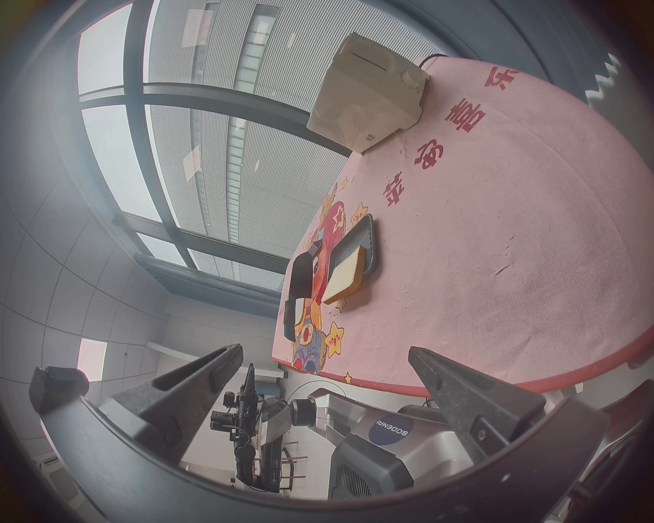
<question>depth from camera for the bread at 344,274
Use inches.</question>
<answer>10.9 in.</answer>
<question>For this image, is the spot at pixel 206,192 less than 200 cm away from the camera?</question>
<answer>Yep.</answer>
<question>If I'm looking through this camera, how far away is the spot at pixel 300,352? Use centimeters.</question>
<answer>45.5 cm.</answer>
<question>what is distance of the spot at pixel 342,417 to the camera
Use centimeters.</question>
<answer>33.9 cm.</answer>
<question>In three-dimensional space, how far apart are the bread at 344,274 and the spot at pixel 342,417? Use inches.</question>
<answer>14.3 in.</answer>
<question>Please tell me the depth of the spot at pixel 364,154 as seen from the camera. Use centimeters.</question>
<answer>40.3 cm.</answer>
